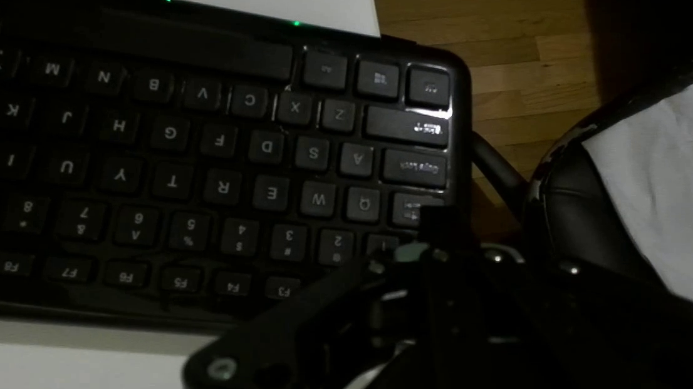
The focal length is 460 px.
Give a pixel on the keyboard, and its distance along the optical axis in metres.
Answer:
[193,151], 0.187 metres

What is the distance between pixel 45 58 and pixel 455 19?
1006 millimetres

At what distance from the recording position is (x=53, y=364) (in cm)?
18.5

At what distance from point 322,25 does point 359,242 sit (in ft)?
0.352

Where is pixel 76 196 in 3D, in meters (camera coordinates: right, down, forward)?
(-0.102, 0.001, 0.175)

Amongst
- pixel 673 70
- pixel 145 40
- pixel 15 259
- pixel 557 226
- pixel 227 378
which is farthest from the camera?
pixel 673 70

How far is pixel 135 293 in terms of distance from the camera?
0.172m

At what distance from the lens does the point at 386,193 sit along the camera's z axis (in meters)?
0.196

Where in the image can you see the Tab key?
(412, 208)

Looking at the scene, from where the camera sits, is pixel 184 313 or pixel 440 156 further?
pixel 440 156

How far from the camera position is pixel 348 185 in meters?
0.194

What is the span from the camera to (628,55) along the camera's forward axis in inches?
43.64

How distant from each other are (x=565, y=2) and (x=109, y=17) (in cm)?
118.0

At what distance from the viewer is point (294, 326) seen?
97 millimetres

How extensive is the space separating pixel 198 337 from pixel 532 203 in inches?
17.99

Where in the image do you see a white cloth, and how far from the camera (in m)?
[688,182], 0.547 m

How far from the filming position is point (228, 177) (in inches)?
7.26

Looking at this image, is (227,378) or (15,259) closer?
(227,378)

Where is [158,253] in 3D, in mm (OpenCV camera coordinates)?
(-71, 23, 176)

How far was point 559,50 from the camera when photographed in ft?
3.552
